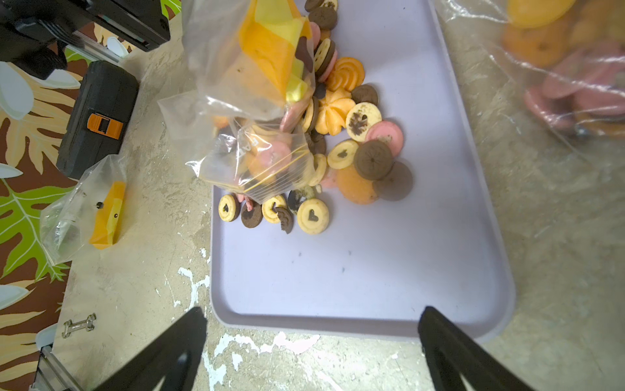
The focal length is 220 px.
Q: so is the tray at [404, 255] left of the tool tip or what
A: nope
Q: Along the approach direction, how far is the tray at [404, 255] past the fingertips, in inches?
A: 2.6 inches
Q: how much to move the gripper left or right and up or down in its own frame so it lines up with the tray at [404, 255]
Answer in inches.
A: 2.7 inches to the right / 1.0 inches down
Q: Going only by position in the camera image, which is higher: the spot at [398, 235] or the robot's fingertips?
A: the spot at [398, 235]
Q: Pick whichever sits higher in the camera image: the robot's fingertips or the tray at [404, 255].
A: the tray at [404, 255]
